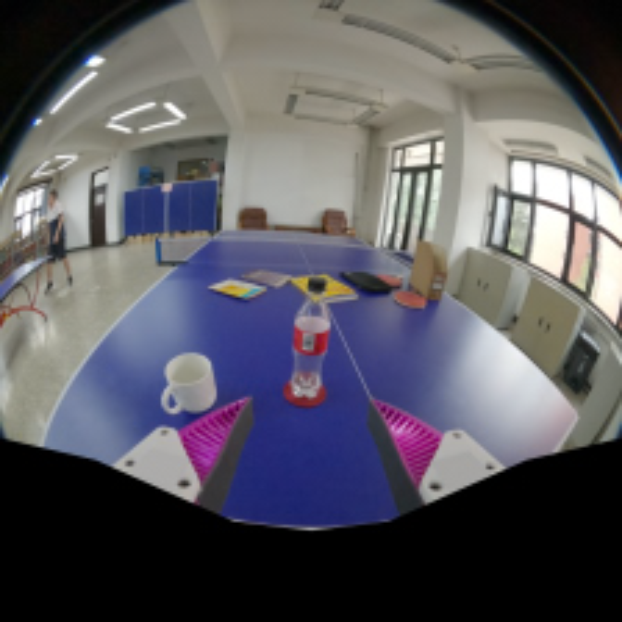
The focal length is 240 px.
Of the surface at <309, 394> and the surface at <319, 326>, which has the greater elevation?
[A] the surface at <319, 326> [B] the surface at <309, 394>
[A] the surface at <319, 326>
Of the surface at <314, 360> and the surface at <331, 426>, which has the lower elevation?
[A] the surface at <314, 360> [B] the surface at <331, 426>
[B] the surface at <331, 426>
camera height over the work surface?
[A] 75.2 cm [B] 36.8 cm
[B] 36.8 cm
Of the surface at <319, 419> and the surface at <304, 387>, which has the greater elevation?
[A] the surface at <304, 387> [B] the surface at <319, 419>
[A] the surface at <304, 387>
